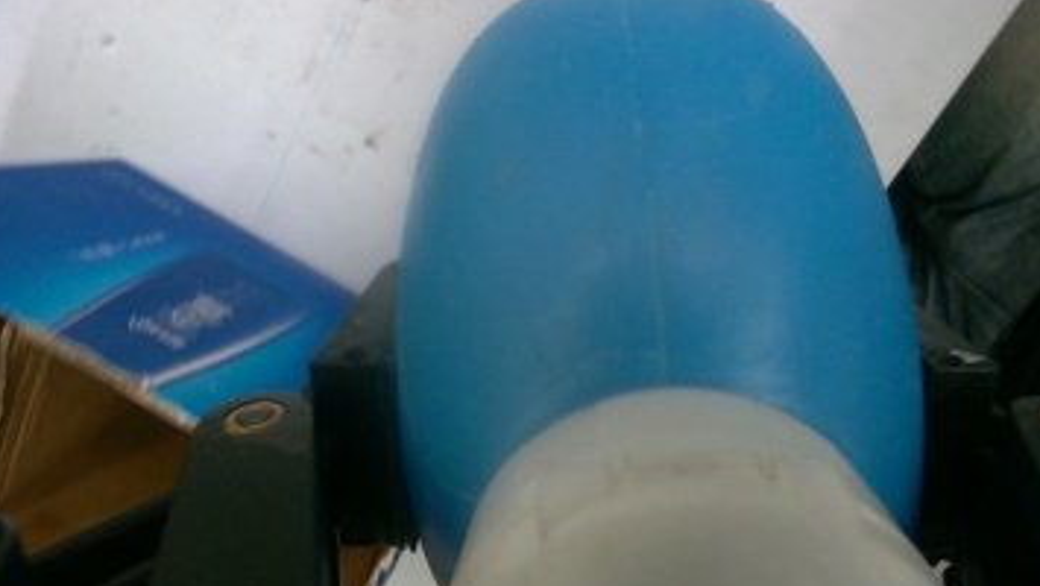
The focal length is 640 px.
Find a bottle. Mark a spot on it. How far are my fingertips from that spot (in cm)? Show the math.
Where the fingertips would meet: at (614, 318), depth ~ 11.4 cm
Bottle: at (660, 385), depth ~ 6.7 cm
Ahead = object depth - fingertip depth = 6.7 - 11.4 = -4.7 cm
Right of the fingertips ~ 0.1 cm
Down from the fingertips ~ 0.4 cm
Total distance = sqrt(ahead**2 + right**2 + down**2) = sqrt((-4.7)**2 + 0.1**2 + 0.4**2) = 4.7 cm
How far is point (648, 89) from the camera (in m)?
0.077
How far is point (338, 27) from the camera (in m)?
0.339
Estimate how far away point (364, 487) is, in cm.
8.2
